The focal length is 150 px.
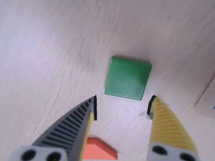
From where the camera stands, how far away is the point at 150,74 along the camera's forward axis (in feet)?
0.446

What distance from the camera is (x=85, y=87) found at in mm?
147

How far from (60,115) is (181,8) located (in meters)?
0.148

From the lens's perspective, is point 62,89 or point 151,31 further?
point 62,89

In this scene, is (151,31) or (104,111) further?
(104,111)

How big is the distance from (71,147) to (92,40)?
3.25 inches

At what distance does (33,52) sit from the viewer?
135 mm

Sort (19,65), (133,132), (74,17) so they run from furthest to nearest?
(133,132) → (19,65) → (74,17)

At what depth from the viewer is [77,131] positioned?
0.090 m

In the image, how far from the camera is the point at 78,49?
0.131m

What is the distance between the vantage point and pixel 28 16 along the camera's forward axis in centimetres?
12.2

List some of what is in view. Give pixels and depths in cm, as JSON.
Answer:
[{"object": "green square", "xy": [127, 77], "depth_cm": 13.7}]

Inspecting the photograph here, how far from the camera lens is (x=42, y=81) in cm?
14.8

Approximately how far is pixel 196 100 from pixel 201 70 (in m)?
0.030

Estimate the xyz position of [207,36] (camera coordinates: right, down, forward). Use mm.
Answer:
(81, -33, 120)

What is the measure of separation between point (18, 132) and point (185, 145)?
0.176m

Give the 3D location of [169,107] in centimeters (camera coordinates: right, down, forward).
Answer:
(6.3, 2.7, 14.8)

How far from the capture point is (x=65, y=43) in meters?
0.130
